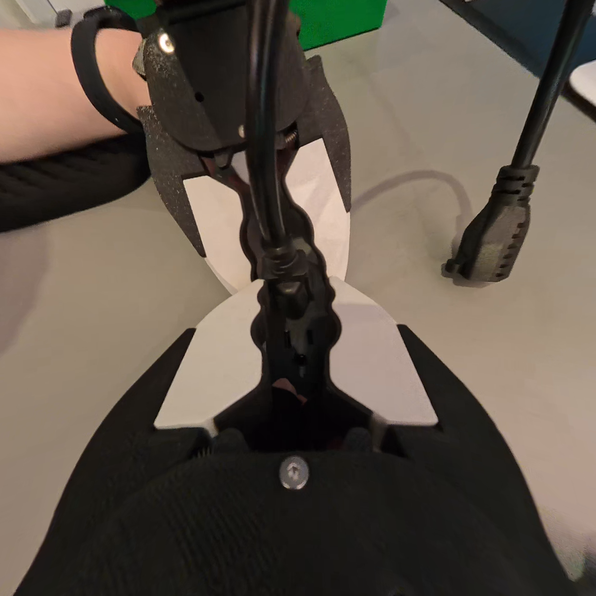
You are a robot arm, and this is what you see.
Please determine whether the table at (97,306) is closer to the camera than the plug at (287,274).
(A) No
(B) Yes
(A) No
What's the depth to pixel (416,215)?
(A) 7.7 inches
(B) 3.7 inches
(A) 7.7 inches
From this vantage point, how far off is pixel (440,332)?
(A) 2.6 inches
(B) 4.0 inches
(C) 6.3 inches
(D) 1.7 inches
(C) 6.3 inches
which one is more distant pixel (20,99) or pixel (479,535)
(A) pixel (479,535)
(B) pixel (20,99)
(B) pixel (20,99)
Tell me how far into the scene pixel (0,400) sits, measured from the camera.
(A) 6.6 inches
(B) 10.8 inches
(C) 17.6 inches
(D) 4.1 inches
(A) 6.6 inches
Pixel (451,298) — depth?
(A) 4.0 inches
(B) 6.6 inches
(B) 6.6 inches
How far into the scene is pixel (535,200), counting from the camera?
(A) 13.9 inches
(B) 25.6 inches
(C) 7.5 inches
(C) 7.5 inches
